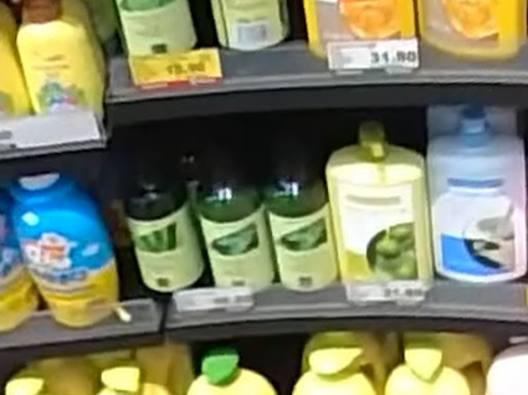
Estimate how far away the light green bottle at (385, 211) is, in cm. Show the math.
Edges: (371, 120), (384, 282)
Physical size: about 18.8 cm
Size in pixels = sqrt((384 - 371)^2 + (282 - 120)^2) = 163 px
Focal length: about 980 px
Distance from the camera = focal length * physical size / size in pixels = 980 * 18.8 / 163 = 113.0 cm
